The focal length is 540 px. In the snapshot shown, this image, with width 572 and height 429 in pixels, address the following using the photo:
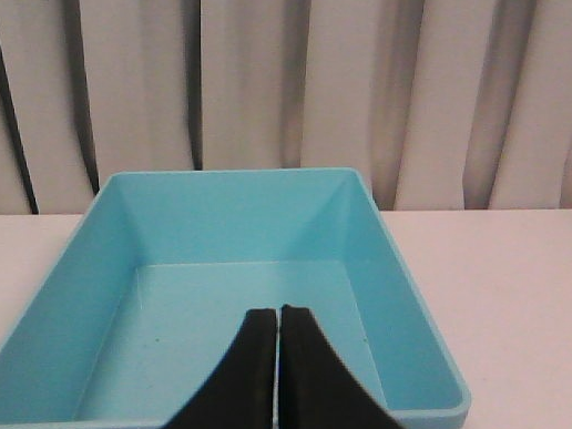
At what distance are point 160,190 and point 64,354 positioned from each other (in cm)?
21.0

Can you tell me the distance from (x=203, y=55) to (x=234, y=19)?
5.3cm

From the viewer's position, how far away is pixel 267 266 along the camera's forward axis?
1.875 ft

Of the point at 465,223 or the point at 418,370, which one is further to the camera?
the point at 465,223

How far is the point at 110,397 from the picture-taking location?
399 mm

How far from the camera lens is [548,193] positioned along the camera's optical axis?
71.0 cm

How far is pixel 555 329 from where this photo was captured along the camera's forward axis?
19.63 inches

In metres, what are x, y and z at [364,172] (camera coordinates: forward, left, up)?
(0.675, -0.096, 0.052)

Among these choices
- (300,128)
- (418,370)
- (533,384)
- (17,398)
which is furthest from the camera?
(300,128)

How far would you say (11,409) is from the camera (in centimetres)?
28.6

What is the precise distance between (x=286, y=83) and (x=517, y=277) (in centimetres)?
33.0

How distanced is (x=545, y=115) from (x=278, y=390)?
650mm

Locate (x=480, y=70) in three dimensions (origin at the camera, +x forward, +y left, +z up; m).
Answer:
(0.621, -0.218, 0.161)

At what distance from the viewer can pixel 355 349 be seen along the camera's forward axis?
46.0 centimetres

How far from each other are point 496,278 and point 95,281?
39.2 cm

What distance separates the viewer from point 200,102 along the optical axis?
0.639 m

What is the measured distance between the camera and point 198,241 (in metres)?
0.559

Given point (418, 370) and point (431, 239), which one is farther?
point (431, 239)

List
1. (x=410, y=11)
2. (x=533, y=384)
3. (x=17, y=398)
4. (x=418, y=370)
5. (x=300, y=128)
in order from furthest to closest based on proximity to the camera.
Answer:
(x=300, y=128)
(x=410, y=11)
(x=533, y=384)
(x=418, y=370)
(x=17, y=398)

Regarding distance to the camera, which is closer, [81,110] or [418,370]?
[418,370]

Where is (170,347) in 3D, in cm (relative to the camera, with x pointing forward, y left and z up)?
(44.9, 9.6, -11.0)

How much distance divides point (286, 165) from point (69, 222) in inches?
10.87

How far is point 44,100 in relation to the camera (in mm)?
606
